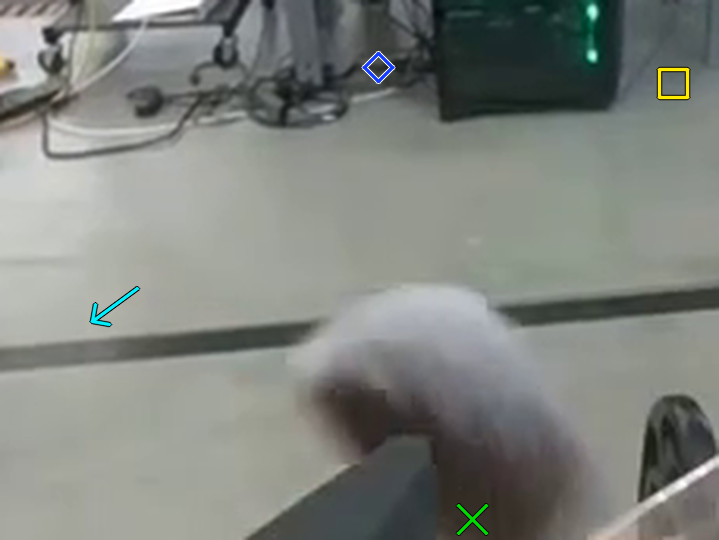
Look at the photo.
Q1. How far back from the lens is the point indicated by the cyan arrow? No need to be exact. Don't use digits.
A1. two hundred four centimetres

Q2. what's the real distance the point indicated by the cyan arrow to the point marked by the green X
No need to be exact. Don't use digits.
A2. one hundred ninety-six centimetres

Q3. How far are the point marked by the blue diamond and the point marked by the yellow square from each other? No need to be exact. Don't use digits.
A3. eighty-three centimetres

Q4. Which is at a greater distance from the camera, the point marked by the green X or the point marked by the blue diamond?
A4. the point marked by the blue diamond

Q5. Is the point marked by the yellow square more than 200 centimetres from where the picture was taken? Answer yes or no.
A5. yes

